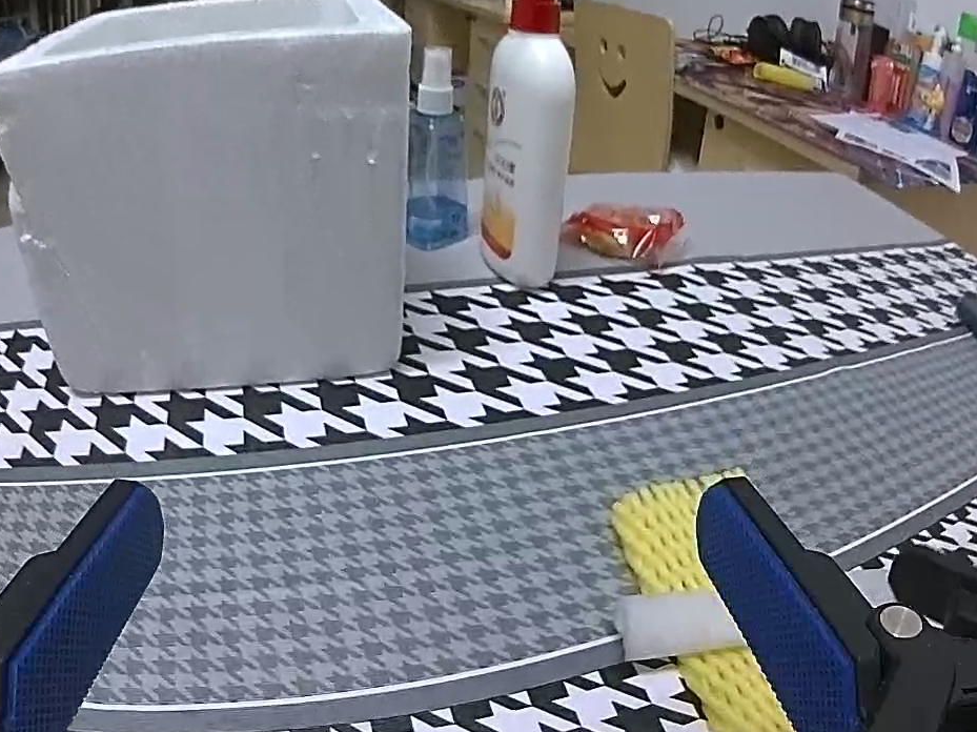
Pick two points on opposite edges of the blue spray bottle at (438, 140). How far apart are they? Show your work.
Real size ≈ 12.9 cm
Endpoints: (438, 47), (438, 248)
Size in pixels = 248 - 47 = 201 px
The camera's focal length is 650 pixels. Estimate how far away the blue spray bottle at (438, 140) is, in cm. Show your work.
Distance from the camera = focal length × real size / size in pixels = 650 × 12.9 / 201 = 41.7 cm
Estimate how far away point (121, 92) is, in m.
0.21
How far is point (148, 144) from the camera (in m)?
0.23
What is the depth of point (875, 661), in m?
0.06
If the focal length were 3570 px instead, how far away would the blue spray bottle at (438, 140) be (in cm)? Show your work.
Distance from the camera = focal length × real size / size in pixels = 3570 × 12.9 / 201 = 229.1 cm
